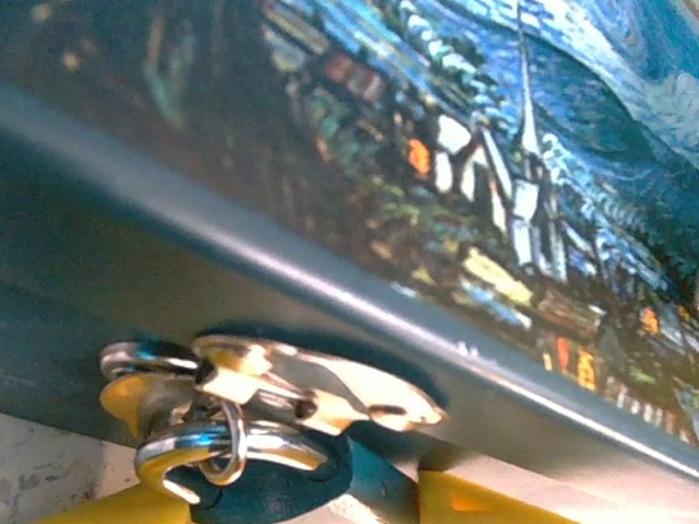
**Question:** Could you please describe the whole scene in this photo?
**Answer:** A close-up shows a dark box-like object decorated with a swirling blue painting of a village and a church spire, in the style of The Starry Night. A shiny metal fitting with rings is on its plain dark side. Yellow parts, probably the gripper's, can be seen along the bottom edge.

**Question:** How much farther off is the point at column 274, row 482 than the silvery hasp at column 305, row 387? Use m.
**Answer:** 0.020 m

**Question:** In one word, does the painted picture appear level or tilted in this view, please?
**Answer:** Tilted

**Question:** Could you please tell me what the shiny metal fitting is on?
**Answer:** The painted box's dark side

